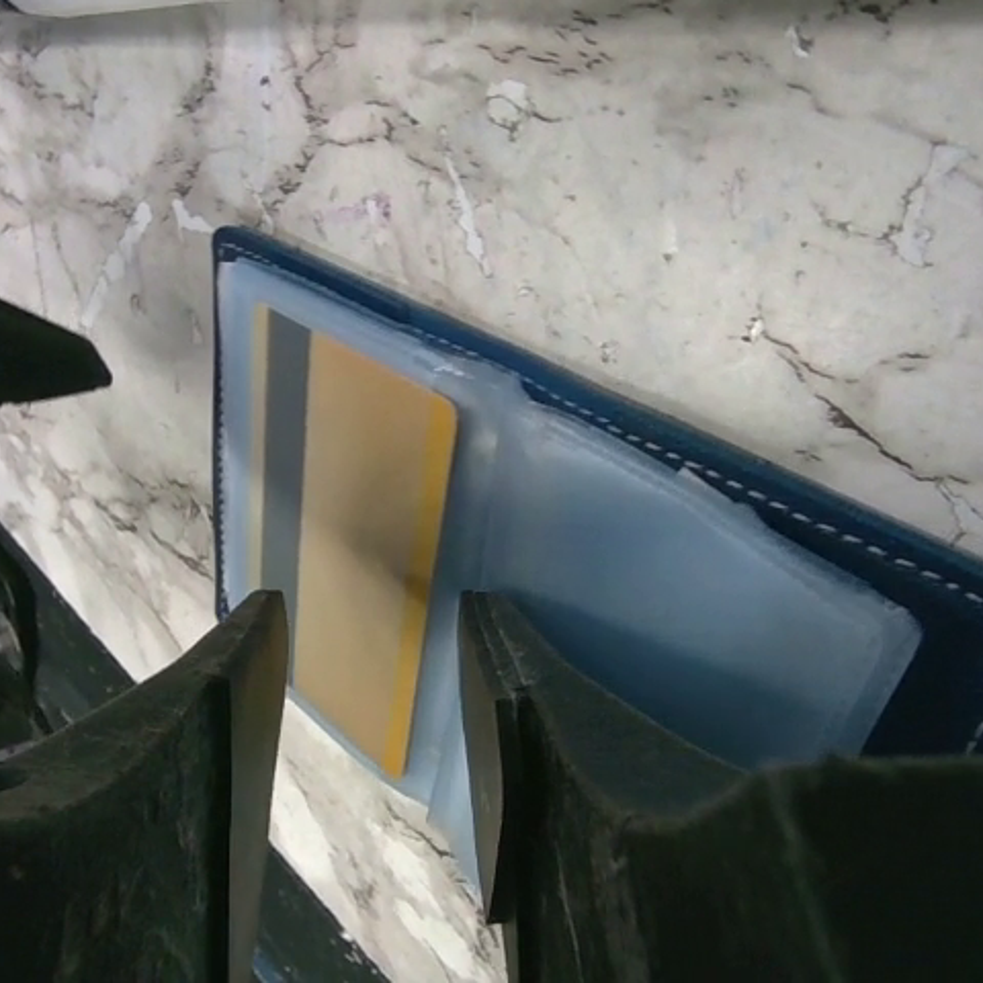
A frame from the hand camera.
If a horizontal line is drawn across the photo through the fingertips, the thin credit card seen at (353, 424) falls above it.
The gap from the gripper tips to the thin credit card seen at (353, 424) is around 1.3 in.
